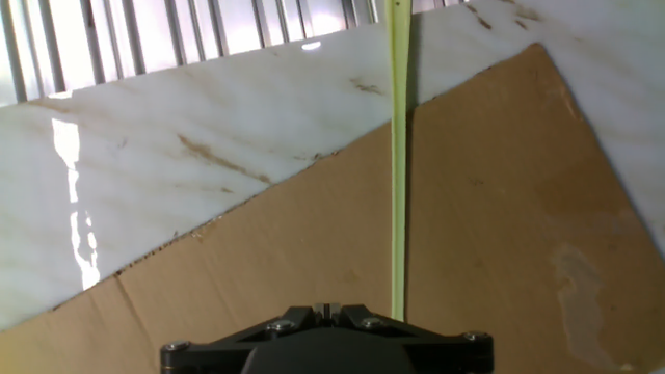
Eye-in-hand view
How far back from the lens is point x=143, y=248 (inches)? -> Somewhere near 17.1 in.
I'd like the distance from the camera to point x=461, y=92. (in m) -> It's 0.410 m away.
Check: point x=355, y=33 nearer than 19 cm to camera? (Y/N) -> N
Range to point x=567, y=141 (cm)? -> About 40.3 cm.
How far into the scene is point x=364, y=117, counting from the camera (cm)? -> Estimated at 42.0 cm.
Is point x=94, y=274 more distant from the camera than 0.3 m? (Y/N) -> Y
